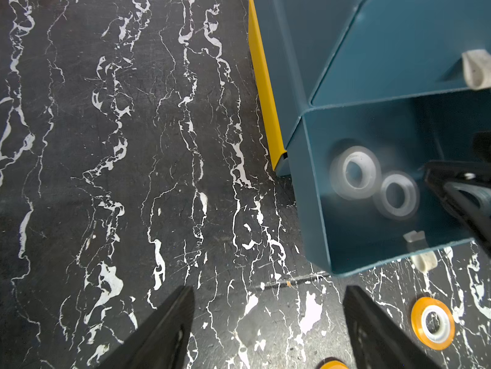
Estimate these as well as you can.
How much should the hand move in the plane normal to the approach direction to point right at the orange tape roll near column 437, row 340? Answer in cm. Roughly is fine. 21 to the right; 20 down
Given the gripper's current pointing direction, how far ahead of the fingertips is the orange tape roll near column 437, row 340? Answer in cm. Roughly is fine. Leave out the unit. 8
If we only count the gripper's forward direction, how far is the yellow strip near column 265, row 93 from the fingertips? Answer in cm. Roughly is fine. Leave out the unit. 19
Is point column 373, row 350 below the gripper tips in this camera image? Yes
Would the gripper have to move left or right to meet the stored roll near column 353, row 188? right
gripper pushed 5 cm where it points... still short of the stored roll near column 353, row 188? Yes
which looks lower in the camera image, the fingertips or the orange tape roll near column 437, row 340 The orange tape roll near column 437, row 340
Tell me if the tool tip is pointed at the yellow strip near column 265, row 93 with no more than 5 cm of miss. No
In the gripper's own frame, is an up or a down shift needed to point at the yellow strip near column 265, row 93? up
